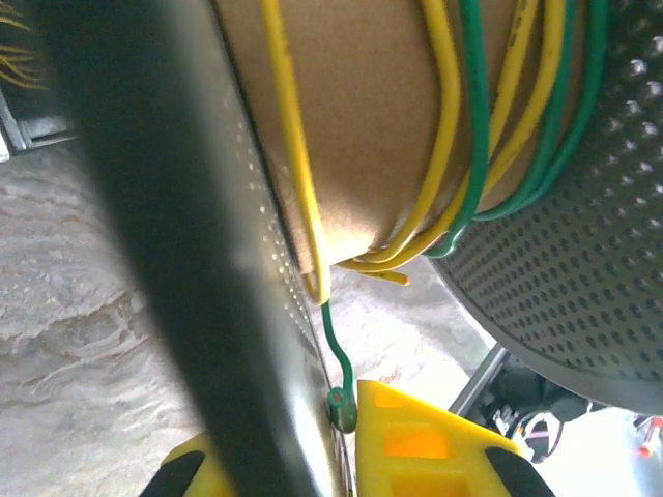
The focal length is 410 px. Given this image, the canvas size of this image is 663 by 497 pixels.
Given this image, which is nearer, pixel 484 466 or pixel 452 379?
pixel 484 466

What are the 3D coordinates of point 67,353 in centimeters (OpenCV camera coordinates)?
(-20.8, 8.1, 31.1)

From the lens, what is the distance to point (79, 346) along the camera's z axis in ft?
1.04

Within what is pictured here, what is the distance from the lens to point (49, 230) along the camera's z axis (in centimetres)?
33.3

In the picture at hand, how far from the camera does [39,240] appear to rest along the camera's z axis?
327mm

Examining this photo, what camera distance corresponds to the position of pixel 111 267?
0.35m

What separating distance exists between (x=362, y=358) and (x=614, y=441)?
1.752 feet

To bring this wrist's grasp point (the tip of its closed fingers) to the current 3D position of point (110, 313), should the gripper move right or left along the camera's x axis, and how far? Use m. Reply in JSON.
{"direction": "left", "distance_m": 0.190}

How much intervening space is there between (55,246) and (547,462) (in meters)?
0.66

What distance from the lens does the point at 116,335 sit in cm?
33.3

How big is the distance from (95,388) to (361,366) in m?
0.26

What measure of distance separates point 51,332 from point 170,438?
124 millimetres

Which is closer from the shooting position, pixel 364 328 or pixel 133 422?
pixel 133 422

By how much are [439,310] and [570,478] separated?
12.60 inches

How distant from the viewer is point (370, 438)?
66mm

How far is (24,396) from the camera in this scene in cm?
28.8

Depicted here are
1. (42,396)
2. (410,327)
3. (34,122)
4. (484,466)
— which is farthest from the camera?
(410,327)

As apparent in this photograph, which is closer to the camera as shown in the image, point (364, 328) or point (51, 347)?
point (51, 347)

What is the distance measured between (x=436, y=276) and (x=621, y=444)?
465 mm

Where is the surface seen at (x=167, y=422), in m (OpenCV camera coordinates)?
(-0.139, 0.143, 0.331)

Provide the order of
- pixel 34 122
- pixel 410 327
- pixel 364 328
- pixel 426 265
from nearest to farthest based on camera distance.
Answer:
pixel 34 122 < pixel 364 328 < pixel 410 327 < pixel 426 265

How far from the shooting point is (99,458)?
298 mm

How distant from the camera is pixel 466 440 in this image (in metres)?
0.06

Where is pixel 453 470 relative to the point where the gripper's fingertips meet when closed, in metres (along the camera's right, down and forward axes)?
(0.015, -0.003, -0.035)

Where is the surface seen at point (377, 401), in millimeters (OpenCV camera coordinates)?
(8, 30, 79)

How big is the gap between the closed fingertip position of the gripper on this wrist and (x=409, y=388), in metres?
0.42

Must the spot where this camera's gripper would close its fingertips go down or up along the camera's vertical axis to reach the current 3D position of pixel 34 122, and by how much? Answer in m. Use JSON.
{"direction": "up", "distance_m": 0.134}
